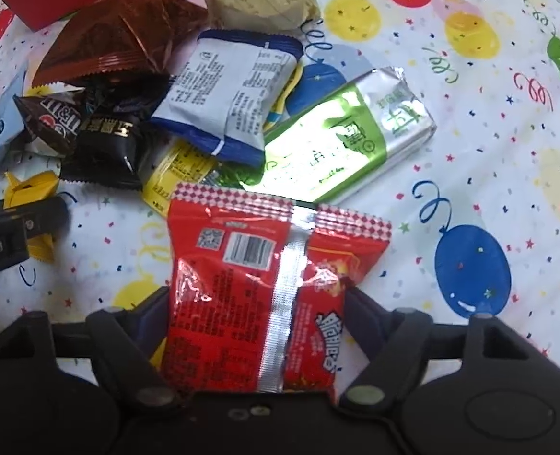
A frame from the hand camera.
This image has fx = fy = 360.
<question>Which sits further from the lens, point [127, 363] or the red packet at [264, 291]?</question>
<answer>That would be the red packet at [264, 291].</answer>
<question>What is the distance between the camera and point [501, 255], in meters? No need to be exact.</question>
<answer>Point [501, 255] sits about 0.17 meters away.</answer>
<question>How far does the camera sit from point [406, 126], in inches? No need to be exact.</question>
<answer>Somewhere near 7 inches.</answer>
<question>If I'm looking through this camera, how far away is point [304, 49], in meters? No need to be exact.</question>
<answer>Somewhere near 0.20 meters.</answer>
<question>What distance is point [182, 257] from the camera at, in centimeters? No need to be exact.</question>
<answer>Looks like 14 centimeters.</answer>
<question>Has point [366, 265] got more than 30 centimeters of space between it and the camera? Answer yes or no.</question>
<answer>no</answer>
